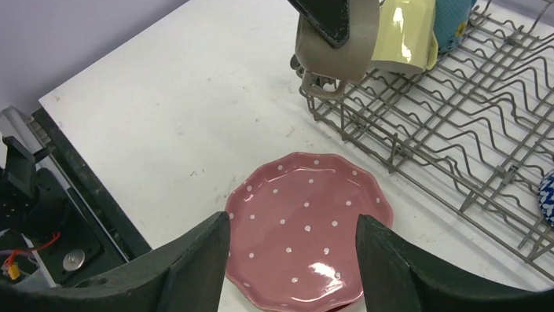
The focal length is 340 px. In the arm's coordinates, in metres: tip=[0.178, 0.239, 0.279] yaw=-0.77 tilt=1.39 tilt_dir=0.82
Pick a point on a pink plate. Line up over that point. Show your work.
Pink plate: at (302, 199)
Where the gripper would land: (324, 304)
Gap right in the picture ≈ -0.023 m
Gap up in the picture ≈ 0.124 m
Picture right, in the arm's axes = (cos(yaw), sin(yaw)) = (cos(-0.77), sin(-0.77)) = (0.718, -0.696)
Picture up, in the arm's axes = (-sin(yaw), cos(yaw)) = (0.696, 0.718)
Move = gap right · picture right + gap up · picture up = -0.023 · (0.718, -0.696) + 0.124 · (0.696, 0.718) = (0.070, 0.105) m
New position = tip + move = (0.178, 0.239) + (0.070, 0.105) = (0.248, 0.344) m
Length of the move = √(0.070² + 0.105²) = 0.126 m
Lined up before the move (within 0.02 m)? 0.126 ≥ 0.02, so no
